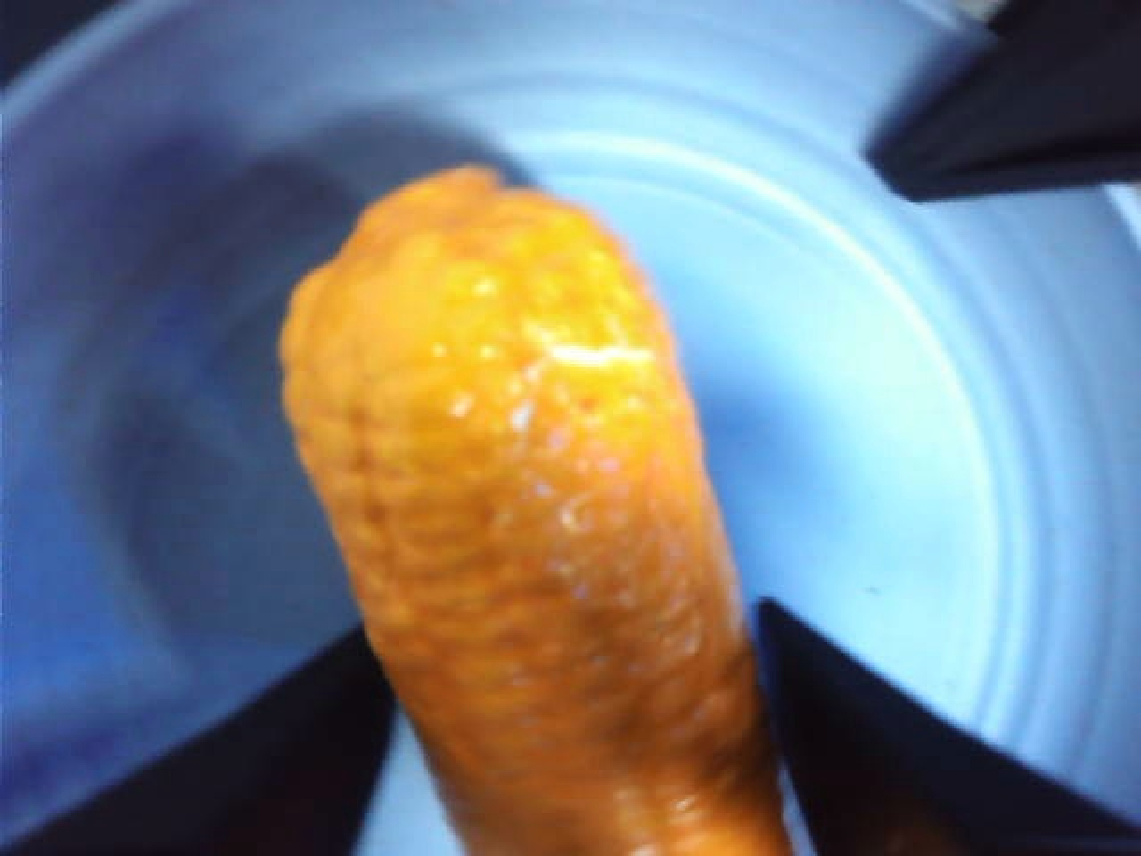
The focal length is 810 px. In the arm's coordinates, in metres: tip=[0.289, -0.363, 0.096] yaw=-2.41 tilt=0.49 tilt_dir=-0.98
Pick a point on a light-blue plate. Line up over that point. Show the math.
Light-blue plate: pixel (917, 373)
Where the gripper would land: (590, 623)
Offset right in the image ~ 0.058 m
Offset up in the image ~ 0.041 m
Image right, in the arm's axes = (cos(yaw), sin(yaw)) = (cos(-2.41), sin(-2.41)) = (-0.744, -0.668)
Image up, in the arm's axes = (-sin(yaw), cos(yaw)) = (0.668, -0.744)
Move = offset right * image right + offset up * image up = 0.058 * (-0.744, -0.668) + 0.041 * (0.668, -0.744) = (-0.016, -0.069) m
Goal = tip + move = (0.289, -0.363) + (-0.016, -0.069) = (0.273, -0.432) m
Distance to move = sqrt((-0.016)**2 + (-0.069)**2) = 0.071 m
Lined up before the move (within 0.02 m)? 0.071 >= 0.02, so no
